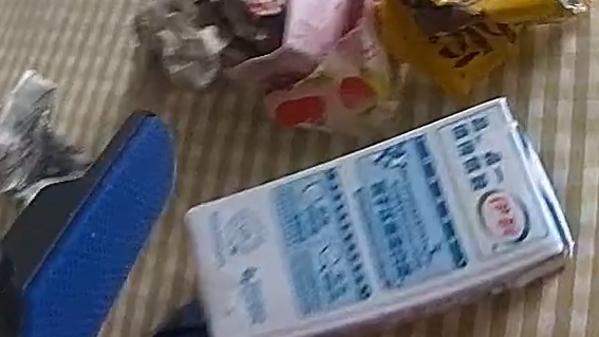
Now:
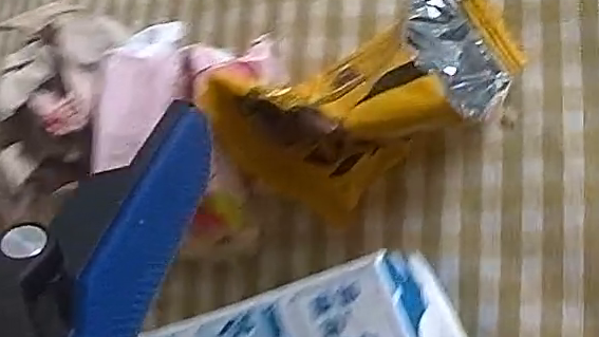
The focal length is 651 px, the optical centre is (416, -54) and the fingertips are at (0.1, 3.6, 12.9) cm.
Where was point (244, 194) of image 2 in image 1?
[391, 74]
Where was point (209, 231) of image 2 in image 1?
[359, 102]
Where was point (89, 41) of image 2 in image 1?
out of view
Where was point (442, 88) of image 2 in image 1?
out of view
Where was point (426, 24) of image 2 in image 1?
out of view
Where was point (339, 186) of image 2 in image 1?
[459, 75]
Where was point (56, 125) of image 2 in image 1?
[258, 8]
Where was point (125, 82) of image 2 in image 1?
out of view
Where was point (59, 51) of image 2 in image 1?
out of view
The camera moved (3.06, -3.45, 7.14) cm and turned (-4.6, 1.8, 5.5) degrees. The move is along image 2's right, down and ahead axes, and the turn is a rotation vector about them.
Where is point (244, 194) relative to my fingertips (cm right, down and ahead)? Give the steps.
Match in image 1: (391, 74)
Lens distortion: too large to triangulate
Estimated depth ≈ 14.9 cm
Right of the camera ≈ -4.3 cm
Down from the camera ≈ 6.2 cm
From the fingertips = (right, down, depth) − fingertips = (-4.3, 6.2, 14.9) − (0.1, 3.6, 12.9) = (-4.4, 2.6, 2.0) cm
Would the fingertips close on that exact spot? no
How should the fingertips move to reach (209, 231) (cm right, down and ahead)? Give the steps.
Match in image 1: (359, 102)
Lens distortion: too large to triangulate
Estimated depth ≈ 14.7 cm
Right of the camera ≈ -5.2 cm
Down from the camera ≈ 7.2 cm
From the fingertips = (right, down, depth) − fingertips = (-5.2, 7.2, 14.7) − (0.1, 3.6, 12.9) = (-5.3, 3.6, 1.8) cm
Would the fingertips close on that exact spot? no
